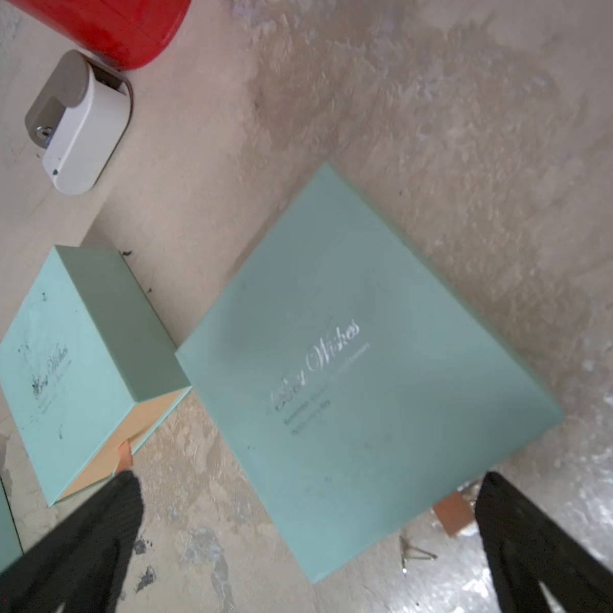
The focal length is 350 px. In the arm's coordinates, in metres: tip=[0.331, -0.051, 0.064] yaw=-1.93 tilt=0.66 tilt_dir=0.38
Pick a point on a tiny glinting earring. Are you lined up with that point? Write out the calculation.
Tiny glinting earring: pixel (413, 552)
Where the gripper would land if lowered straight down: (334, 474)
Offset right in the picture ≈ 0.017 m
Offset up in the picture ≈ -0.040 m
Picture right, in the arm's axes = (cos(yaw), sin(yaw)) = (cos(-1.93), sin(-1.93)) = (-0.352, -0.936)
Picture up, in the arm's axes = (-sin(yaw), cos(yaw)) = (0.936, -0.352)
Move = offset right * picture right + offset up * picture up = 0.017 * (-0.352, -0.936) + (-0.040) * (0.936, -0.352) = (-0.043, -0.002) m
Target = tip + move = (0.331, -0.051) + (-0.043, -0.002) = (0.288, -0.053) m
Length of the move = sqrt((-0.043)^2 + (-0.002)^2) = 0.043 m
Lined up (within 0.02 m)? 0.043 >= 0.02, so no
